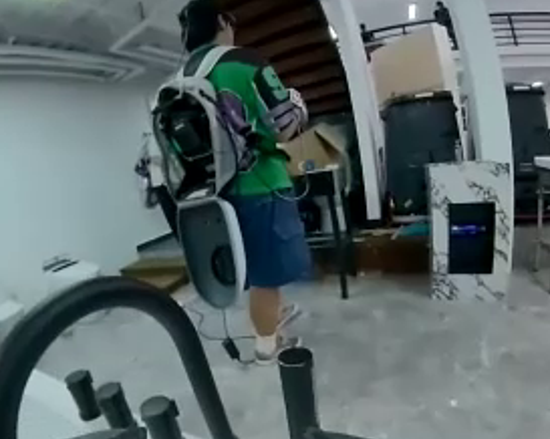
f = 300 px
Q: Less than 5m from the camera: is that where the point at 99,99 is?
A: yes
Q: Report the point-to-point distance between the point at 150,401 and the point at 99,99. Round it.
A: 4.1m
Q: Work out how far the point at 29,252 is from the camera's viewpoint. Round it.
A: 2.3m
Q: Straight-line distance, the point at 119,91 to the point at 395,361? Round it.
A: 4.4m
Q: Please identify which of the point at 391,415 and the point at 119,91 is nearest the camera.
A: the point at 391,415
